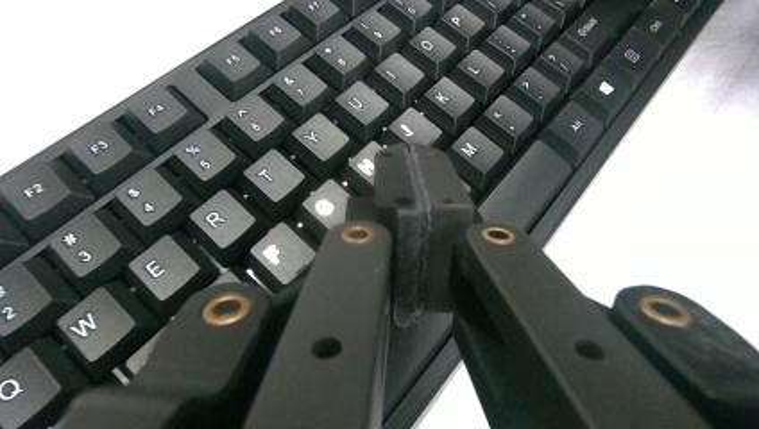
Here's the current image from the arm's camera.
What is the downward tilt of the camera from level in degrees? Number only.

65

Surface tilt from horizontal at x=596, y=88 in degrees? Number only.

4

